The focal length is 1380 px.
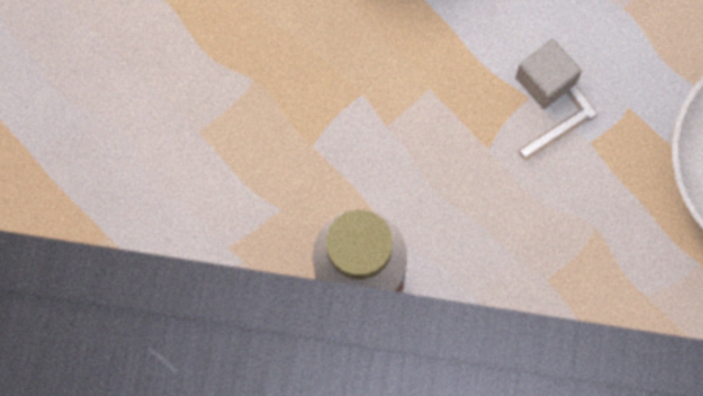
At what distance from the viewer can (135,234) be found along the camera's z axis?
0.721 meters

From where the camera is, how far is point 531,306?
2.324ft

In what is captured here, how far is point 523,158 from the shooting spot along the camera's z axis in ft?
2.383

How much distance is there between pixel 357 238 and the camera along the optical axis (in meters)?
0.624

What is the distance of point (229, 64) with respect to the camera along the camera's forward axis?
2.445ft

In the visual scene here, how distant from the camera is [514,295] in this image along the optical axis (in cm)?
71.0

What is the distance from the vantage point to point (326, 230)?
647mm

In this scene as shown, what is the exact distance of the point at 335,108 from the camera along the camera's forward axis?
29.05 inches

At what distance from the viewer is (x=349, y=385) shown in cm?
26.1
